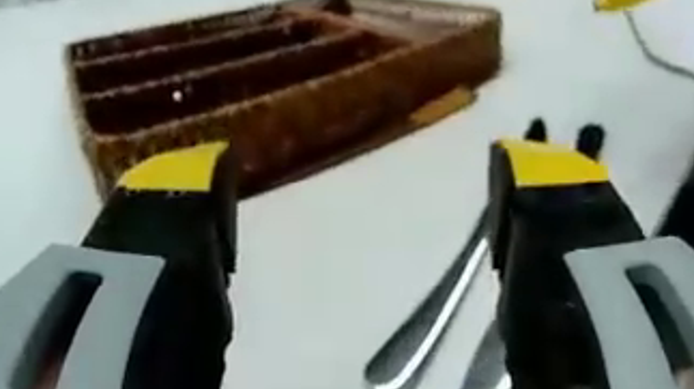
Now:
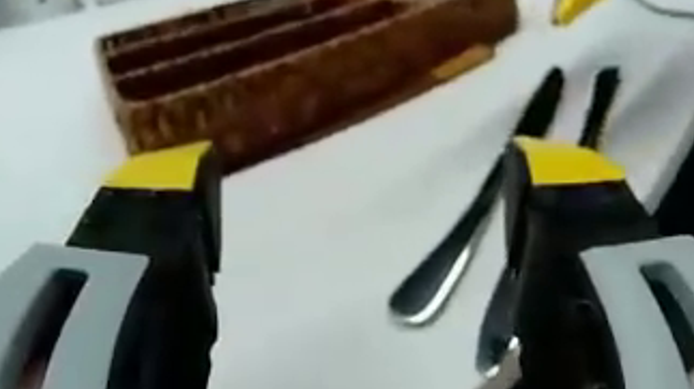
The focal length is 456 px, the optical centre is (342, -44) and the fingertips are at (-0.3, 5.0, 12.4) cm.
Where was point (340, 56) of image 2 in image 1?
[320, 98]
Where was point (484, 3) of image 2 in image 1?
[468, 44]
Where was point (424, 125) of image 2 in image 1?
[402, 174]
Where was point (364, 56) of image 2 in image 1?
[344, 98]
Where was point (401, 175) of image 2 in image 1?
[377, 229]
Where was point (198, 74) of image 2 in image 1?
[171, 104]
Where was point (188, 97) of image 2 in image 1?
[159, 136]
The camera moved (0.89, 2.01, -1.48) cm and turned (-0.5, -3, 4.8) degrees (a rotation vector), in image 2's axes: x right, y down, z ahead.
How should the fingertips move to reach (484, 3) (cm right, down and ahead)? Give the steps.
In image 1: (468, 44)
Lens distortion: too large to triangulate
Depth by eye ≈ 36.2 cm
Right of the camera ≈ 11.7 cm
Down from the camera ≈ 3.9 cm
Offset = (right, down, depth) − fingertips = (11.7, 3.9, 36.2) − (-0.3, 5.0, 12.4) = (12.0, -1.1, 23.8) cm
Between the fingers? no
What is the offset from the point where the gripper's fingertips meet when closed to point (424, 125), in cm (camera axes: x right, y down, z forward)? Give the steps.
In image 1: (402, 174)
Lens distortion: too large to triangulate
Depth by eye ≈ 25.5 cm
Right of the camera ≈ 4.9 cm
Down from the camera ≈ 10.1 cm
Offset = (right, down, depth) − fingertips = (4.9, 10.1, 25.5) − (-0.3, 5.0, 12.4) = (5.2, 5.1, 13.1) cm
Between the fingers? no
